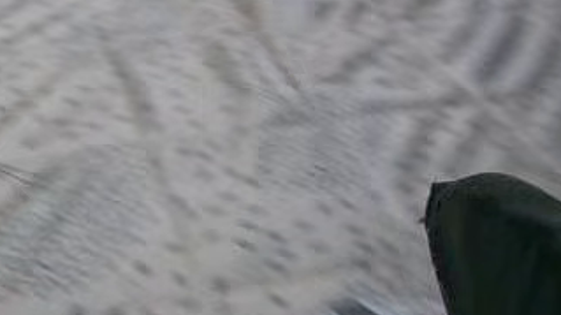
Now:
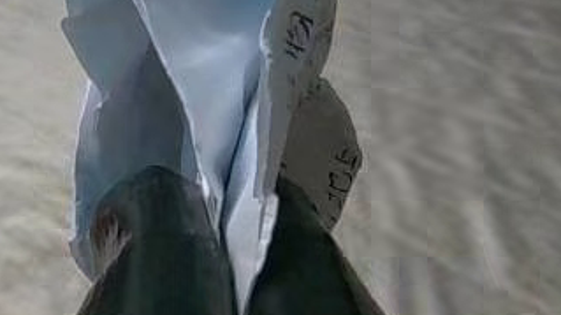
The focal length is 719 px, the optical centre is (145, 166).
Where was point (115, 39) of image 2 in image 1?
moved
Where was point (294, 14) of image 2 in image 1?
moved
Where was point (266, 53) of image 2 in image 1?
out of view
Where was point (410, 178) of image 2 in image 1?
out of view
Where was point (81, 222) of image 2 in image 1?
moved
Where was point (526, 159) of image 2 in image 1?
out of view
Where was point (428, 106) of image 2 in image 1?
out of view
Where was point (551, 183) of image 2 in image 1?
out of view
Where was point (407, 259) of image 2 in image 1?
out of view
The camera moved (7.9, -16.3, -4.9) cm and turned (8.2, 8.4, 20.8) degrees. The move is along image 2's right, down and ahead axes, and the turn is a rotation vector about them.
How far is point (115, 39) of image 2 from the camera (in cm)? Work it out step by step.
Same point in image 1: it moved, so can't triangulate
Depth ≈ 11.1 cm
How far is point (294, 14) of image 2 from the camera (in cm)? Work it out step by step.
Same point in image 1: it moved, so can't triangulate
Depth ≈ 9.1 cm
